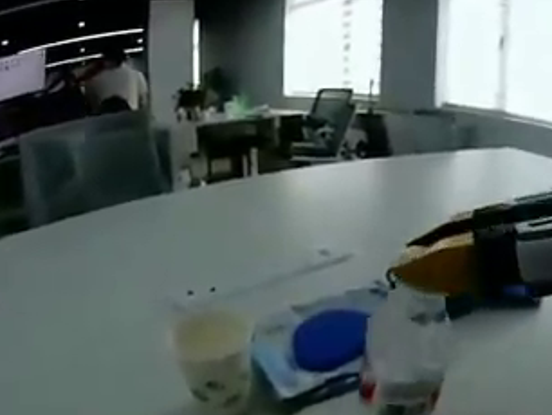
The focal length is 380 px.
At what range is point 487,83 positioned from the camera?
7.837 ft

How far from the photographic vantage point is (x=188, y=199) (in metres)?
1.011

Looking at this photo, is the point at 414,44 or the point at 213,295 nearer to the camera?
the point at 213,295

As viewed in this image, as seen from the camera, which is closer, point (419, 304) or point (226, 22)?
point (419, 304)

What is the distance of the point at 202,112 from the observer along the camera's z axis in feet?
12.248

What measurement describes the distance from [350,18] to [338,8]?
0.921 ft

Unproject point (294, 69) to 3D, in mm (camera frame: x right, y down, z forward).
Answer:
(171, -1760, 4688)

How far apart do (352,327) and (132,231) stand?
0.594 m

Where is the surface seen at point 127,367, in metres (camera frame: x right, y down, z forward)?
(-0.186, 0.177, 0.402)

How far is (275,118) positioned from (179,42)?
3125 millimetres

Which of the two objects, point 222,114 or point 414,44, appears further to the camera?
point 222,114

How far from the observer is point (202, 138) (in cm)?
345.6

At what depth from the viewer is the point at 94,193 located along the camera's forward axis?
1.108m

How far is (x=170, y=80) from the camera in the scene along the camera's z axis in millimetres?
5505

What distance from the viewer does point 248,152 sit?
3420mm

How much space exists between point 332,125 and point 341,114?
4.45 inches

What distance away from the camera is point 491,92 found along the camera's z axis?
2.374 metres

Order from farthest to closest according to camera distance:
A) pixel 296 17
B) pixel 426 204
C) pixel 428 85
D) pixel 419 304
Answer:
pixel 296 17 → pixel 428 85 → pixel 426 204 → pixel 419 304

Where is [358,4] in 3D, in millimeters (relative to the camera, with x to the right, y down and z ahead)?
(713, -2113, 3495)

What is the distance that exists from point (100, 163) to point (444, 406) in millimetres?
1141

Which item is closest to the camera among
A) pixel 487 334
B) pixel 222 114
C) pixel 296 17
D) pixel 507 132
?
pixel 487 334

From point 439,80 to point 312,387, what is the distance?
299.1 centimetres

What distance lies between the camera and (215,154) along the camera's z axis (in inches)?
137.32
